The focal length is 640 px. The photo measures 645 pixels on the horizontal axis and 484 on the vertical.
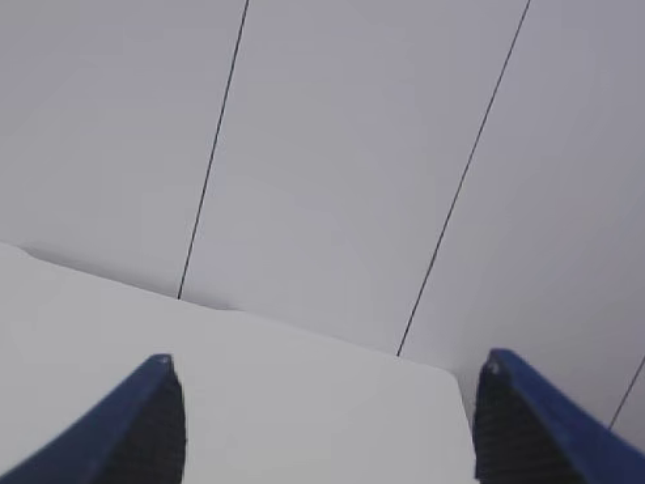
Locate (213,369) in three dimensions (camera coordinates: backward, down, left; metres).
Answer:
(-0.937, 0.185, 0.157)

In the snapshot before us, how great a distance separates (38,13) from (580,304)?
37.93 inches

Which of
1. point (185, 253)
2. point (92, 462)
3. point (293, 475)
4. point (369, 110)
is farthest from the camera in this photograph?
point (185, 253)

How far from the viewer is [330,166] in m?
1.01

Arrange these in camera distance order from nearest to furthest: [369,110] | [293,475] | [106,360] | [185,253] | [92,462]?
[92,462], [293,475], [106,360], [369,110], [185,253]

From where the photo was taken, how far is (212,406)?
858 millimetres

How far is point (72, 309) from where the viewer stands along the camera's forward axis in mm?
984

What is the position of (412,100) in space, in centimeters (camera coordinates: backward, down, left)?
(-96.2, -21.4, -13.6)

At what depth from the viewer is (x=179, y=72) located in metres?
0.98

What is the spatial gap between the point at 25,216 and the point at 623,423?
1086 mm

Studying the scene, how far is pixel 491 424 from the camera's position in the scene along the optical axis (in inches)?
4.32

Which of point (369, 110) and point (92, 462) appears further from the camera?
point (369, 110)

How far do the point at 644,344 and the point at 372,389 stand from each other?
0.47 metres

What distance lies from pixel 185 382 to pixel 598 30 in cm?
76.0

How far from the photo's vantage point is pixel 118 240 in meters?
1.09

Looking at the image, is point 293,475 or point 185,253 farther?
point 185,253

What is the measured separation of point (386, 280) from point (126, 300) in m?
0.43

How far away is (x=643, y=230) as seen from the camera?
1002 millimetres

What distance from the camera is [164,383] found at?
10.4 centimetres

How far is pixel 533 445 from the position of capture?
0.09m

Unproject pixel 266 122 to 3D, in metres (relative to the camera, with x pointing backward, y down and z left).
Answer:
(-0.995, -0.186, 0.087)

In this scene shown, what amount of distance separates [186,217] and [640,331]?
0.77m

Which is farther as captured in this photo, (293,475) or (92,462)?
(293,475)
